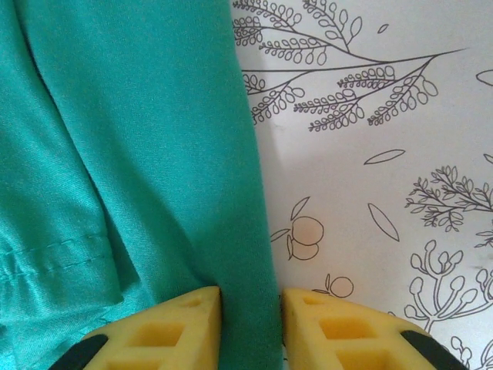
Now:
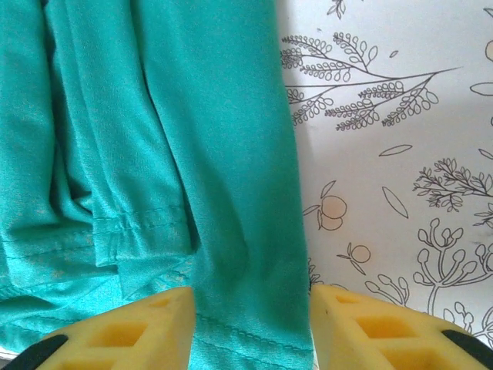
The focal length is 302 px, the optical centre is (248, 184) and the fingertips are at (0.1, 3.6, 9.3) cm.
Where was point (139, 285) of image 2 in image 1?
[45, 349]
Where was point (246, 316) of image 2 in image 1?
out of view
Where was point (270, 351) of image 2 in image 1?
out of view
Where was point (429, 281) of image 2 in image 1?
[423, 315]
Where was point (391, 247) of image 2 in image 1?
[379, 276]
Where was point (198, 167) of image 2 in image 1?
[124, 181]
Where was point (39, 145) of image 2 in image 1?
out of view
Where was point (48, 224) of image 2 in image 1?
out of view
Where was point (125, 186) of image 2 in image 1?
[10, 212]
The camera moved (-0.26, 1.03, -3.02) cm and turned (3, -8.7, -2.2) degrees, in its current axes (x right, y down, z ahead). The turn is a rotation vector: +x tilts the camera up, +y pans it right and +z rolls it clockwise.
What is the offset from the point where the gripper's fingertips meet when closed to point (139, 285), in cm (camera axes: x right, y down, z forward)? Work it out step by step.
Match in image 1: (45, 349)
Lens distortion: small
Without the rotation = (45, 349) rotated by (-3, 8.7, 2.2) degrees = (95, 348)
Shift in y = 348 - 285 = 63 px
Pixels from centre = 348 - 184 = 164 px
Depth = (focal length * move down - pixels from centre * move ahead) / shift = (302 * 1.03 - 164 * (-3.02)) / 63 = (311.06 - (-495.28)) / 63 = 806.34 / 63 = 12.8 cm
Right of the camera = (x - centre x) * depth / focal length = (139 - 248) * 12.8 / 302 = -4.6 cm
Down from the camera = (y - centre y) * depth / focal length = (285 - 184) * 12.8 / 302 = 4.3 cm
Offset = (right, down, depth) - fingertips = (-4.6, 4.3, 12.8) - (0.1, 3.6, 9.3) = (-4.7, 0.7, 3.5) cm
Would closing now pinch that exact spot? no
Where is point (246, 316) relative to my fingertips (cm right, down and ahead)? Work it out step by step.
Match in image 1: out of view, so can't triangulate
Depth by eye ~ 11.4 cm
Right of the camera = (x - centre x) * depth / focal length = (246 - 248) * 11.4 / 302 = -0.1 cm
Down from the camera = (y - centre y) * depth / focal length = (316 - 184) * 11.4 / 302 = 5.0 cm
Offset = (right, down, depth) - fingertips = (-0.1, 5.0, 11.4) - (0.1, 3.6, 9.3) = (-0.2, 1.4, 2.1) cm
Would closing now pinch that exact spot? no
